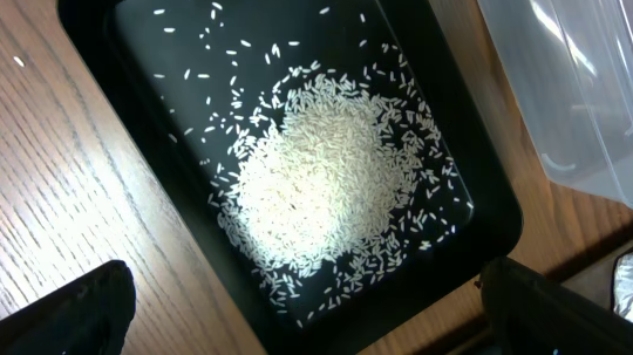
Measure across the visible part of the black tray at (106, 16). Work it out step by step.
True span ≈ 19.4 cm
Opposite edges: (166, 190), (436, 23)
Apparent span = √((436 - 166)² + (190 - 23)²) = 317 px
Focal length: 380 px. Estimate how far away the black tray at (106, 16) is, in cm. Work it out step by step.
Distance = focal length · true span / apparent span = 380 · 19.4 / 317 = 23.3 cm
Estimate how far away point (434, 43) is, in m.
0.24
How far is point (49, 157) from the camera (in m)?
0.23
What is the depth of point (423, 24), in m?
0.24
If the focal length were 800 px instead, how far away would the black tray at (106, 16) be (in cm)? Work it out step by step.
Distance = focal length · true span / apparent span = 800 · 19.4 / 317 = 49.0 cm
